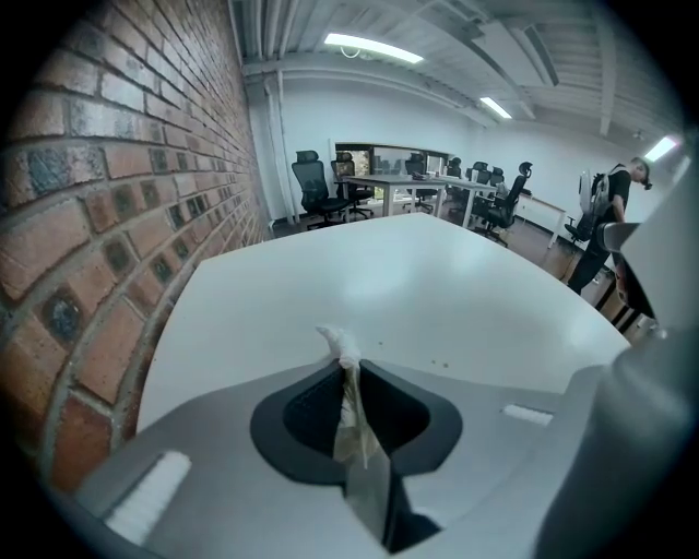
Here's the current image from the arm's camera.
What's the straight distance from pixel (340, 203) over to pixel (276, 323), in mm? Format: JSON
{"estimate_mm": 2190}
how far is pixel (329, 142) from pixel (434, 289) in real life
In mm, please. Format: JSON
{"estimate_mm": 3462}
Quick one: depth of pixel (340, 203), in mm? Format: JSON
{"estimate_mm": 2080}
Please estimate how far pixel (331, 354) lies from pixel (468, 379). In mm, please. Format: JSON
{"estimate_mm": 113}
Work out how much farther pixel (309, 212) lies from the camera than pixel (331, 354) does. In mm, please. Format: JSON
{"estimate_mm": 1977}
